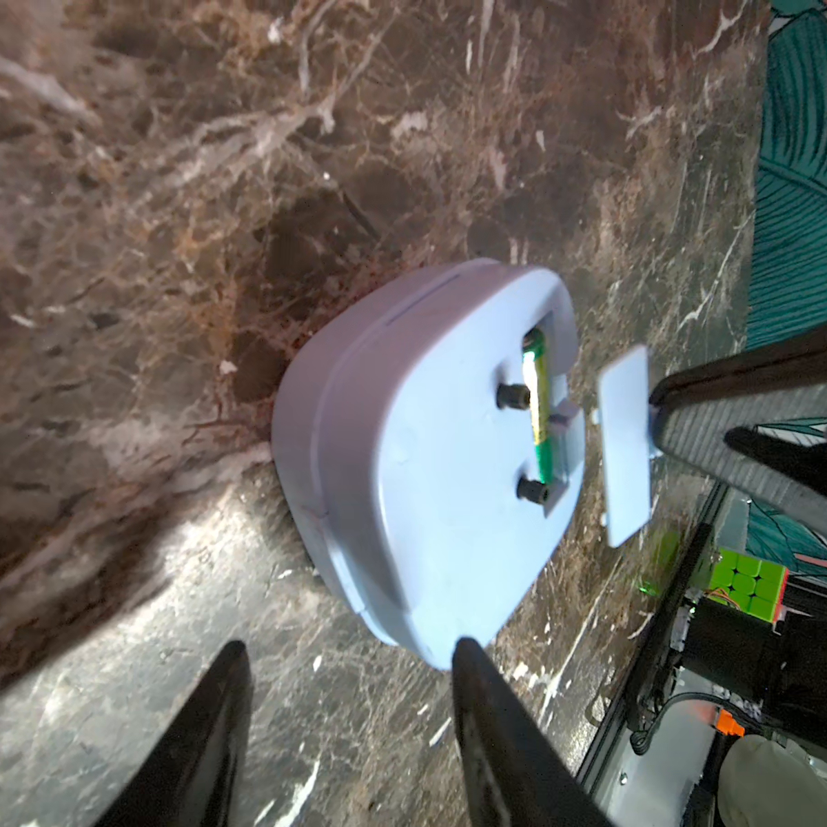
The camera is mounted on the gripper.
required lateral move for the thin blue battery cover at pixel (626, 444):
right
the green battery offset left or right of the fingertips (millimetres):
right: 50
gripper-frame vertical shift to the thin blue battery cover (millimetres):
up: 27
